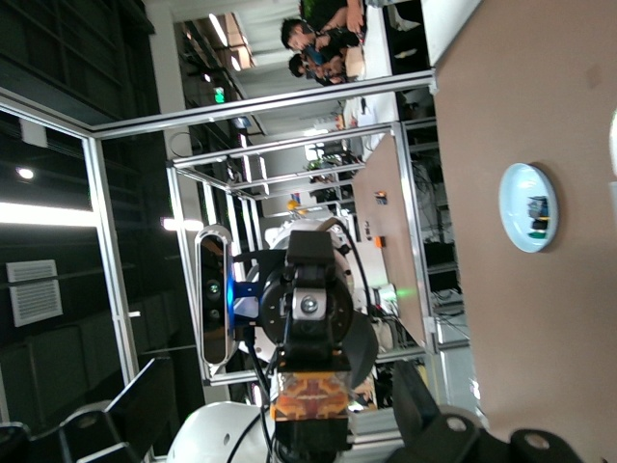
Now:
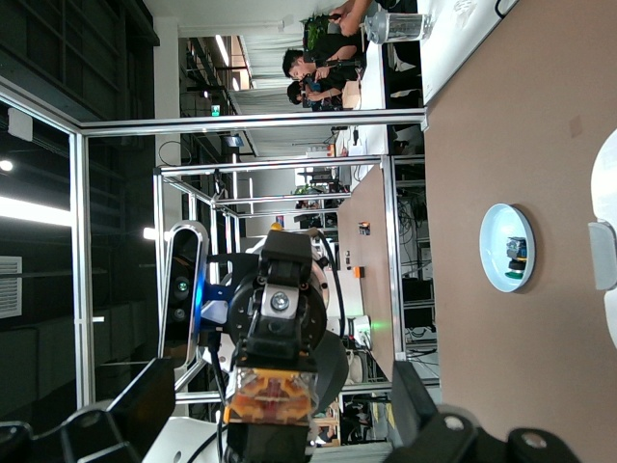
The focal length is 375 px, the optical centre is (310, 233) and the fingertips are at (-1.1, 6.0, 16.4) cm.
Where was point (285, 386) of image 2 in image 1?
[323, 384]
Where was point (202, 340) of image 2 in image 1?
[238, 335]
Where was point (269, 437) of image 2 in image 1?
[313, 431]
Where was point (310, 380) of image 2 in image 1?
[345, 377]
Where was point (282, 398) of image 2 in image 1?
[322, 396]
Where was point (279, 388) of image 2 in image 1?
[318, 387]
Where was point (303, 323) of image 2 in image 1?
[332, 319]
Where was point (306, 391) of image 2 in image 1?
[342, 387]
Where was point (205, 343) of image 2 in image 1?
[241, 338]
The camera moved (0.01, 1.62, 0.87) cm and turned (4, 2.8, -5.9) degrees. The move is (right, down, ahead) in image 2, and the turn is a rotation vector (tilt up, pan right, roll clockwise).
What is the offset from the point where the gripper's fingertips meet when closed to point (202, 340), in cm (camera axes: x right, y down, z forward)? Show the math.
Match in image 1: (238, 335)
Lens distortion: small
Without the rotation = (238, 335) rotated by (-4, -2.8, 5.9) degrees = (205, 356)
Disparity in y = 356 − 340 = 16 px
Pixels from centre = 356 − 233 = 123 px
Depth = (focal length × move down − pixels from centre × move ahead) / disparity = (375 × 1.62 − 123 × 0.87) / 16 = (607.5 − 107.01) / 16 = 500.49 / 16 = 31.3 cm
Right of the camera = (x − centre x) × depth / focal length = (202 − 310) × 31.3 / 375 = -9.0 cm
Down from the camera = (y − centre y) × depth / focal length = (340 − 233) × 31.3 / 375 = 8.9 cm
From the fingertips = (right, down, depth) − fingertips = (-9.0, 8.9, 31.3) − (-1.1, 6.0, 16.4) = (-7.9, 2.9, 14.9) cm
Between the fingers? no
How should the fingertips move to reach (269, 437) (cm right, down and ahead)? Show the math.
Match in image 1: (313, 431)
Lens distortion: small
Without the rotation = (313, 431) rotated by (-4, -2.8, 5.9) degrees = (272, 465)
Disparity in y = 465 − 437 = 28 px
Pixels from centre = 465 − 233 = 232 px
Depth = (focal length × move down − pixels from centre × move ahead) / disparity = (375 × 1.62 − 232 × 0.87) / 28 = (607.5 − 201.84) / 28 = 405.66 / 28 = 14.5 cm
Right of the camera = (x − centre x) × depth / focal length = (269 − 310) × 14.5 / 375 = -1.6 cm
Down from the camera = (y − centre y) × depth / focal length = (437 − 233) × 14.5 / 375 = 7.9 cm
From the fingertips = (right, down, depth) − fingertips = (-1.6, 7.9, 14.5) − (-1.1, 6.0, 16.4) = (-0.5, 1.9, -1.9) cm
Between the fingers? maybe
